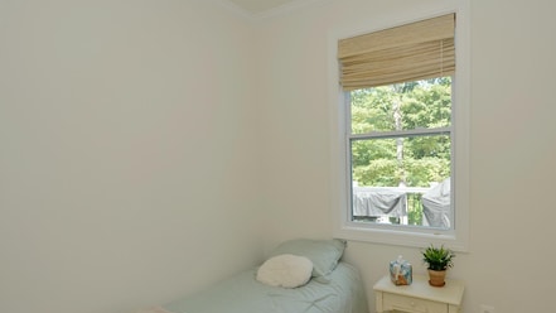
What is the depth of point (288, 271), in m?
2.184
